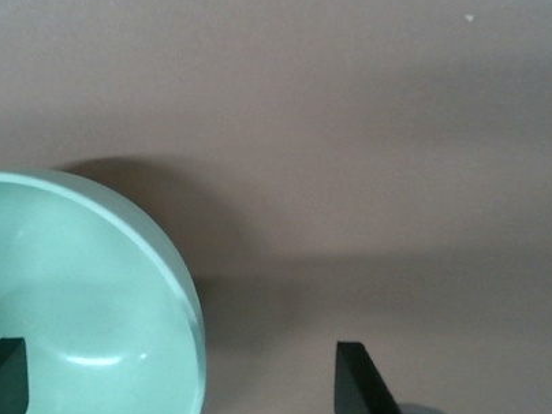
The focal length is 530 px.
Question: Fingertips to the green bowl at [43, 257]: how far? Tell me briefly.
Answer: 100 mm from the fingertips.

